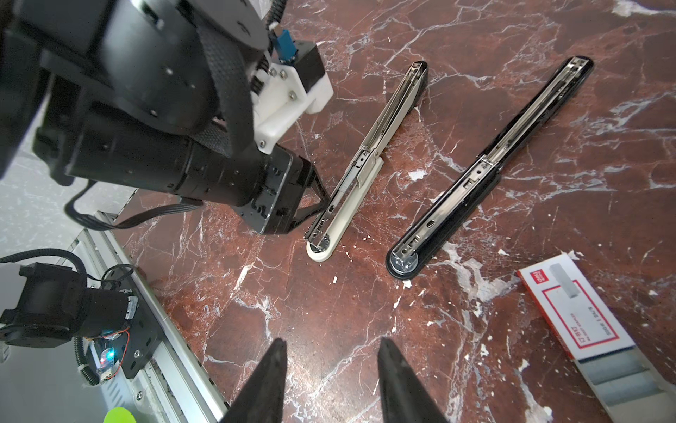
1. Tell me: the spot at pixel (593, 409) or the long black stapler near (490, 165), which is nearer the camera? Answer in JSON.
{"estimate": "spot at pixel (593, 409)"}
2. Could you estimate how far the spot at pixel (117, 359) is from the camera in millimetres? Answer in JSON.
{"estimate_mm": 361}
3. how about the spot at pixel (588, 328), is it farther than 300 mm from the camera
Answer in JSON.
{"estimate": false}
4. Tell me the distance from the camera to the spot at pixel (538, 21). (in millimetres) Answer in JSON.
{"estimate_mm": 313}
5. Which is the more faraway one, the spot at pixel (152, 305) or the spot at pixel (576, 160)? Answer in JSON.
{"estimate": "spot at pixel (152, 305)"}
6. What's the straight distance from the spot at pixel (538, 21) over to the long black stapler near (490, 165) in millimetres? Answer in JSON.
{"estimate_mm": 229}
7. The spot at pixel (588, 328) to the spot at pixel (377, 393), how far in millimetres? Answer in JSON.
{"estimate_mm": 180}
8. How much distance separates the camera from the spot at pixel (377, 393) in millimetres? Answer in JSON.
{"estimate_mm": 229}
